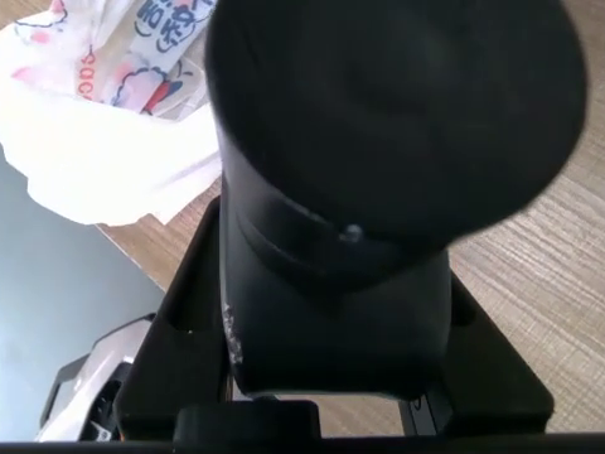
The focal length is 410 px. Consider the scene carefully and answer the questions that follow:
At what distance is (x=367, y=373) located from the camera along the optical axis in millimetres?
70

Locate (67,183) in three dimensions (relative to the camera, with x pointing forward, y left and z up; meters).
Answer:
(0.264, 0.158, 0.029)

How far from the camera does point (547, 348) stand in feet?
0.740

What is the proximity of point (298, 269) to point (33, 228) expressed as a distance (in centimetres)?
132.2

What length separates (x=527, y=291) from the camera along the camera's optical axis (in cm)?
23.2

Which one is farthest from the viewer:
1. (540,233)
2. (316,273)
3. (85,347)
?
(85,347)

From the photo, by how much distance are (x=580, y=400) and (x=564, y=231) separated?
85 mm

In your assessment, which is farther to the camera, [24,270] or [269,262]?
[24,270]

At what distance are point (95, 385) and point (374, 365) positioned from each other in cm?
93.4

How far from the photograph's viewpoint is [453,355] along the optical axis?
0.083 meters

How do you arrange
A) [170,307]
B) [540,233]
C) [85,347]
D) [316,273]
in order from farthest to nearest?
[85,347] → [540,233] → [170,307] → [316,273]

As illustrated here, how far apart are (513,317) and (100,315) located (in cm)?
103.8

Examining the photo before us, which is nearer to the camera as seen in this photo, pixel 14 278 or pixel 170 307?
pixel 170 307

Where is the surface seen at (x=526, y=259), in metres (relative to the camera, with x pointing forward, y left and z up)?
(0.234, -0.120, -0.017)

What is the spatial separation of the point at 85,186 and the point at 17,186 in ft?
3.816

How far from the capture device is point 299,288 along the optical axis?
69mm

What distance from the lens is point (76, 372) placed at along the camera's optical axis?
2.917 feet

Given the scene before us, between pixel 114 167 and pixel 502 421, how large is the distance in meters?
0.234

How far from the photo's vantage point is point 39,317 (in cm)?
107.1

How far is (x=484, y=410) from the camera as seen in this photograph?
0.242 ft

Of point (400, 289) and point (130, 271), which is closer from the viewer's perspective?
point (400, 289)

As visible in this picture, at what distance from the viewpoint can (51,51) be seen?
29.8 centimetres

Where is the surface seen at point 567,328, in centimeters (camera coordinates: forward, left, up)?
(22.5, -13.6, -5.2)
